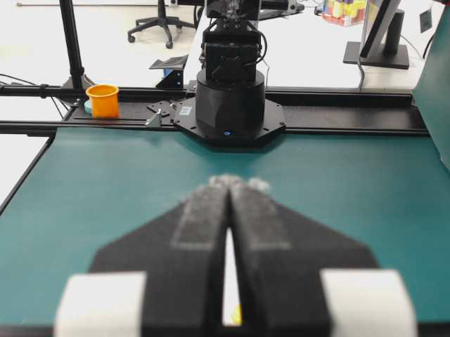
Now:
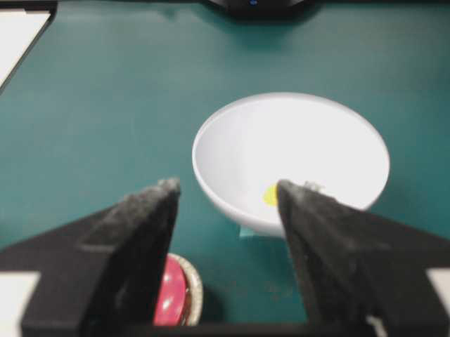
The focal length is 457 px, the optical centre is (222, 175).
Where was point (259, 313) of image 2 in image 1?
out of view
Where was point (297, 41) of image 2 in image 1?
[263, 168]
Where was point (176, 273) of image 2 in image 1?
out of view
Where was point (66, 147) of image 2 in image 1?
[62, 261]
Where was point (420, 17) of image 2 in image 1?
[366, 149]
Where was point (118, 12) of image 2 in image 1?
[110, 138]
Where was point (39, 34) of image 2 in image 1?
[39, 155]
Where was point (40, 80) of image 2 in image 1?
[40, 198]
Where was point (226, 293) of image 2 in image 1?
out of view
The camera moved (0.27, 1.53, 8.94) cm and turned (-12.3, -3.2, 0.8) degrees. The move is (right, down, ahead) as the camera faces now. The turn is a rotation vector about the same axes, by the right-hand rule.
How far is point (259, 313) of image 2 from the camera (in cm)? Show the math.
Same point in image 1: out of view, so can't triangulate
Depth by eye ~ 32.5 cm
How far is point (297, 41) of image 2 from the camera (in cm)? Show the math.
Same point in image 1: (263, 168)
Lens distortion: small
Without the rotation = (263, 168) rotated by (12.3, 3.2, -0.8) degrees = (290, 67)
Shift in y = 67 - 41 = 26 px
Pixels from centre = 67 - 175 = -108 px
Depth = (focal length * move down - pixels from centre * move ahead) / shift = (457 * 1.53 - (-108) * 8.94) / 26 = (699.21 - (-965.52)) / 26 = 1664.73 / 26 = 64.0 cm
